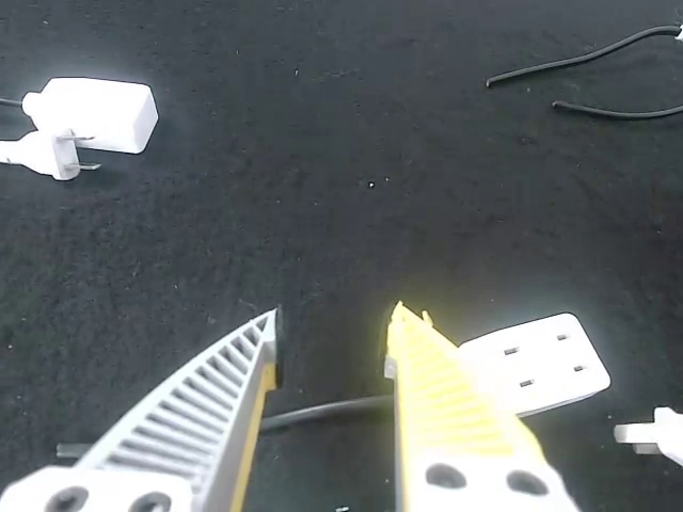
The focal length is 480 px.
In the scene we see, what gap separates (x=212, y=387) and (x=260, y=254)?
114 millimetres

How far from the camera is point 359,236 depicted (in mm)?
215

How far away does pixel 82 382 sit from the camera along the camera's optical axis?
173 mm

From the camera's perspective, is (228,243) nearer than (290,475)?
No

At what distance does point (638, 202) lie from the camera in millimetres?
235

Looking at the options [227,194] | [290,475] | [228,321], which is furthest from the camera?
[227,194]

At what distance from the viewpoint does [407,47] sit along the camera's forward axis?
29.3 centimetres

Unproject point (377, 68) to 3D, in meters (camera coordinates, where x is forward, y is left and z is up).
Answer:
(0.280, -0.028, 0.104)

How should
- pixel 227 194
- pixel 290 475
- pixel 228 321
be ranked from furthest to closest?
pixel 227 194 > pixel 228 321 > pixel 290 475

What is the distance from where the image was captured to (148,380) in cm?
17.5

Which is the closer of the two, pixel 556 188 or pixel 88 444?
pixel 88 444

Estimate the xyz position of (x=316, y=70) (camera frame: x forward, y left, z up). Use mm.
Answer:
(276, 7, 101)

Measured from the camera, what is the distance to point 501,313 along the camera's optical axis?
19.9cm

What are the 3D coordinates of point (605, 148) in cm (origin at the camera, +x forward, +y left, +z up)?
(25.5, -14.5, 5.2)

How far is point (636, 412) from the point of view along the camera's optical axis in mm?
179

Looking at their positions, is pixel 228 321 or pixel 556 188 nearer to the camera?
pixel 228 321

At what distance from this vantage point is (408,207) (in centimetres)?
22.5

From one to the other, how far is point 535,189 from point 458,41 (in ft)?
0.391

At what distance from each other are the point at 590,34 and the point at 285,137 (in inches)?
8.52

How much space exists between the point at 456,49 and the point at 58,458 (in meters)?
0.285

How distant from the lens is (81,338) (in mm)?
182

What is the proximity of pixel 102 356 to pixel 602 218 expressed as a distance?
0.733ft

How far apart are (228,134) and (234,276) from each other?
0.271 ft
